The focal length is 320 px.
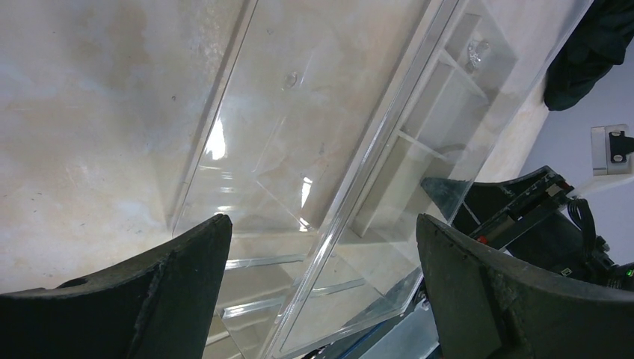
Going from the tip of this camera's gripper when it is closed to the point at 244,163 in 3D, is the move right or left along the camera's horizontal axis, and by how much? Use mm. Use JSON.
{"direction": "left", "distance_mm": 51}

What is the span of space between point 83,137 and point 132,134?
0.020 metres

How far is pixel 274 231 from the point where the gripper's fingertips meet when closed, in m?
0.122

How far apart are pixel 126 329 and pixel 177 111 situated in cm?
12.2

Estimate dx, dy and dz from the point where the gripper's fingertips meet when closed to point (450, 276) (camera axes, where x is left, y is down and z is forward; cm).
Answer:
(-4.3, 1.3, -4.1)

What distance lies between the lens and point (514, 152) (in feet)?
1.988

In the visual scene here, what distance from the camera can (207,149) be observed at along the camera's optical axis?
7.40 inches

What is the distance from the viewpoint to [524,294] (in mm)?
69

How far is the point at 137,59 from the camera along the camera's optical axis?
144 millimetres

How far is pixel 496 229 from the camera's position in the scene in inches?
11.37

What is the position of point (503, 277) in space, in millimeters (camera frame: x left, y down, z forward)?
(-44, 23, 77)

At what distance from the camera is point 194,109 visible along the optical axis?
172 millimetres

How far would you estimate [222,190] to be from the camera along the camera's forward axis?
0.686 ft

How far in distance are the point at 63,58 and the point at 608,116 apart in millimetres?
822

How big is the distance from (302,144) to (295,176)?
2.7 centimetres

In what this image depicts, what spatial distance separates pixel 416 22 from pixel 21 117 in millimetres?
252

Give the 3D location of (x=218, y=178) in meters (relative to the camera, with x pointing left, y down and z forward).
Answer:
(0.065, -0.001, 0.203)

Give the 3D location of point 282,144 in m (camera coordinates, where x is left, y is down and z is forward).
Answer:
(0.027, -0.024, 0.225)

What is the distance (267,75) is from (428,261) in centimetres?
13.5

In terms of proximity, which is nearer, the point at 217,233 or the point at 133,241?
the point at 217,233

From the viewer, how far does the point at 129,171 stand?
16.5 cm

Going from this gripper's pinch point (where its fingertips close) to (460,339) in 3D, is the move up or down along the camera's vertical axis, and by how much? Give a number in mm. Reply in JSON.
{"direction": "down", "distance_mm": 31}

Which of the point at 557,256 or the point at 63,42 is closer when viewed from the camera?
the point at 63,42

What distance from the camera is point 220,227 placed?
0.431 feet

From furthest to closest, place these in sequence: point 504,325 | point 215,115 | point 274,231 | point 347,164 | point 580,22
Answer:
1. point 580,22
2. point 347,164
3. point 274,231
4. point 215,115
5. point 504,325

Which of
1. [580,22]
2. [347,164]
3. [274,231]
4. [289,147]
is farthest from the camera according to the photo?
[580,22]

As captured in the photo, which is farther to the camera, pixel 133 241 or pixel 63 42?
pixel 133 241
